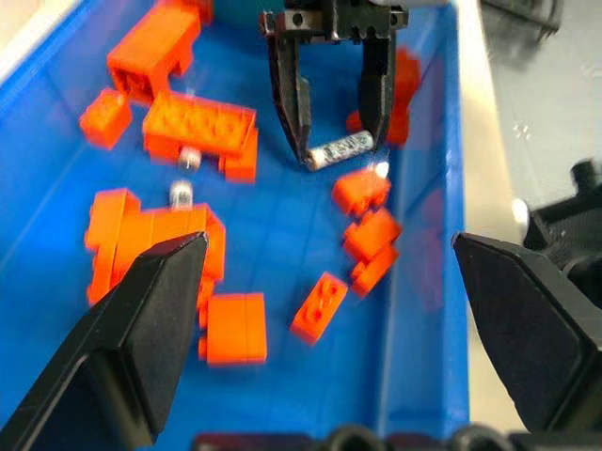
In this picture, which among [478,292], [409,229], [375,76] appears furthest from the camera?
[375,76]

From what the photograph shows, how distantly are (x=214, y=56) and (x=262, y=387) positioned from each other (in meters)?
0.236

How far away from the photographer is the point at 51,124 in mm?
199

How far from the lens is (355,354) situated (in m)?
0.186

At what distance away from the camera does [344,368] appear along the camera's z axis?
18.2cm

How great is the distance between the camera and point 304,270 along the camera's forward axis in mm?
206

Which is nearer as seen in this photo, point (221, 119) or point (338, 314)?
point (338, 314)

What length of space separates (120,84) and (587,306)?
26.3 centimetres

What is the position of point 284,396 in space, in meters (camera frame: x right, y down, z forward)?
(-0.008, 0.079, 0.171)

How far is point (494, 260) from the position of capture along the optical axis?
0.086 m

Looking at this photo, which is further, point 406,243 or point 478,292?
point 406,243

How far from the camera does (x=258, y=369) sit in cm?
17.4

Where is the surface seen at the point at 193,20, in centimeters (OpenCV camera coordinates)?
(-7.6, -14.6, 25.8)

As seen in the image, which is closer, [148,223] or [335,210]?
[148,223]

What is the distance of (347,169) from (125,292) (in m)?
0.193

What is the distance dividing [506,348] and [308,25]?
17.9 cm

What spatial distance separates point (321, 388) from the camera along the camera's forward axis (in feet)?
0.576

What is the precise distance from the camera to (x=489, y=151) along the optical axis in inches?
10.82

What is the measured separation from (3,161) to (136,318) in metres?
0.167

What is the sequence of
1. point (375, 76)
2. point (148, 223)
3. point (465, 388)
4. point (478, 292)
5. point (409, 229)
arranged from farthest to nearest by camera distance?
point (375, 76) → point (409, 229) → point (148, 223) → point (465, 388) → point (478, 292)

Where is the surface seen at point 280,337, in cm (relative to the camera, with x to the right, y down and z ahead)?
(-1.0, 5.5, 18.4)

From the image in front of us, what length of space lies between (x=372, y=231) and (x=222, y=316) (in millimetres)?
94

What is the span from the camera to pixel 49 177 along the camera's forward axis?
20.5 centimetres
